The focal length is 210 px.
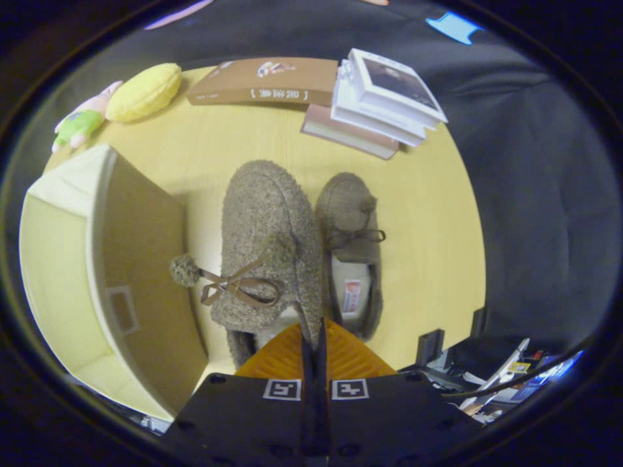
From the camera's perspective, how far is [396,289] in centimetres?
31.2

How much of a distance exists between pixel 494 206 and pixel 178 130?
109.3 centimetres

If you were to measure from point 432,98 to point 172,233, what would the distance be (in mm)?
504

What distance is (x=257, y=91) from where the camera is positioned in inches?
10.59

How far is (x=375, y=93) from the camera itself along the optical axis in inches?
9.67

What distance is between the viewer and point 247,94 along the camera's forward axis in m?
0.274

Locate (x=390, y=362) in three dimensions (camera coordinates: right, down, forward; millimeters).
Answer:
(140, 263, 292)

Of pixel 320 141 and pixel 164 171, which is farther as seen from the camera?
pixel 320 141

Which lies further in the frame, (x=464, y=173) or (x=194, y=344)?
(x=464, y=173)

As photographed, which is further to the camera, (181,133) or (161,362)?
(181,133)

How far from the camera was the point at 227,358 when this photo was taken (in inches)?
9.43

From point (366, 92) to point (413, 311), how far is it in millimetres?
419

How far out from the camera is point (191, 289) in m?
0.243

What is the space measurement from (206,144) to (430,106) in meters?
0.389

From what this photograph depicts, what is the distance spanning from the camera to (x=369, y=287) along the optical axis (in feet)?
0.803

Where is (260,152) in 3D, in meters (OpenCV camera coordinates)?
(-0.079, -0.143, 0.300)

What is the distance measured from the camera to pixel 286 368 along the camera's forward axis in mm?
77
